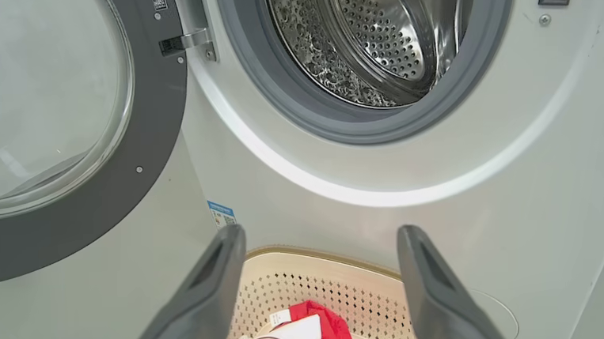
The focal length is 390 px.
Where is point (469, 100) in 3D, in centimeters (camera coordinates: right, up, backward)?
(15.7, 6.4, -37.1)

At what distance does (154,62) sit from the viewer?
460 mm

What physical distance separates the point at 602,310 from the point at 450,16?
538 mm

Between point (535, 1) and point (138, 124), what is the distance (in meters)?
0.410

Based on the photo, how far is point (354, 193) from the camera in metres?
0.497

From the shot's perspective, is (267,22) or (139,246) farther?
(139,246)

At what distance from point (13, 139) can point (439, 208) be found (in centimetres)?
43.6

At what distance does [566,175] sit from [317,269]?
0.325 metres

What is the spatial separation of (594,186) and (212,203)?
54.2 centimetres

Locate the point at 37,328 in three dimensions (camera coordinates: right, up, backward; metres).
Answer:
(-0.465, -0.279, -0.657)

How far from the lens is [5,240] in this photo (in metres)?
0.389

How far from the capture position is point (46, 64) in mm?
379

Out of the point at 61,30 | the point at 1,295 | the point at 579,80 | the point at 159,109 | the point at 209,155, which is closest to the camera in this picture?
the point at 579,80

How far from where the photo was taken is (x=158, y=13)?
17.83 inches

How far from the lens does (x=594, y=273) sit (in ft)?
1.186

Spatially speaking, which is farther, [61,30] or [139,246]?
[139,246]

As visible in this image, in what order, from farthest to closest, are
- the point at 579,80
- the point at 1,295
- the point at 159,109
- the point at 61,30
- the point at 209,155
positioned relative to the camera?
1. the point at 1,295
2. the point at 209,155
3. the point at 159,109
4. the point at 61,30
5. the point at 579,80

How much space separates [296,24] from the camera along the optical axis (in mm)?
704

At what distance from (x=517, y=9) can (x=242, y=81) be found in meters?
0.326

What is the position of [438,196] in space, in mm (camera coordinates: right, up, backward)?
(146, -29, -418)

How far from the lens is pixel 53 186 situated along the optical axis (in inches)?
15.99

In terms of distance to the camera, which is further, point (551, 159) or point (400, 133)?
point (400, 133)

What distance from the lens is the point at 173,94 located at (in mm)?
489
